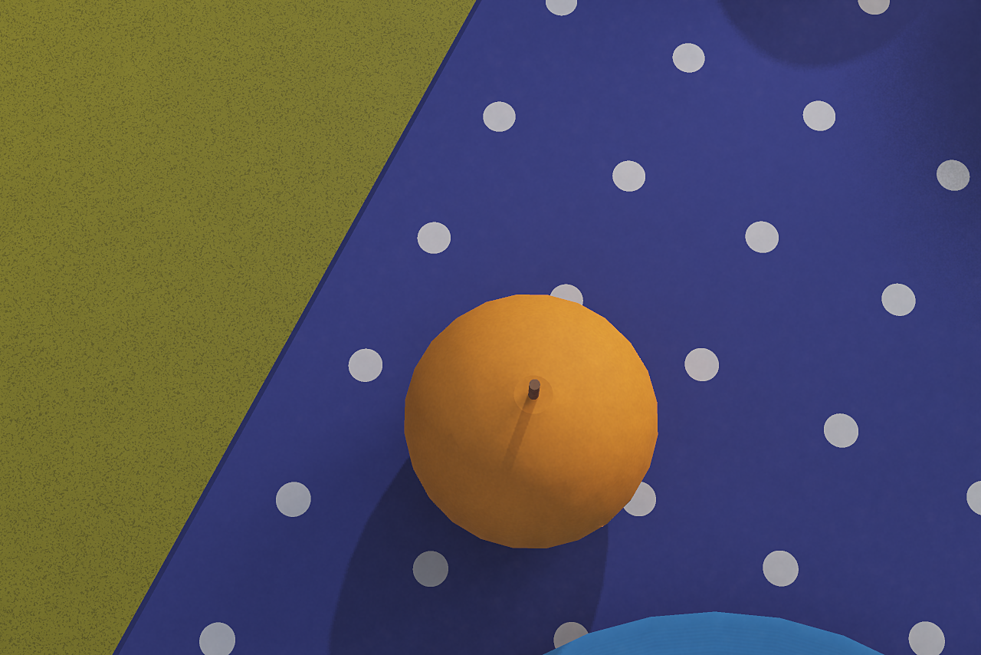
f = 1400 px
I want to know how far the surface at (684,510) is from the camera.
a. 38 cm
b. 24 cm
a. 38 cm
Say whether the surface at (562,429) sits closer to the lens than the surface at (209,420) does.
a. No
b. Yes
b. Yes
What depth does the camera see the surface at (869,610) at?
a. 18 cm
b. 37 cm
b. 37 cm
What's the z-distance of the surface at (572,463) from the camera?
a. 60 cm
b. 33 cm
b. 33 cm
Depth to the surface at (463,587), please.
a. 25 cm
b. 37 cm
b. 37 cm
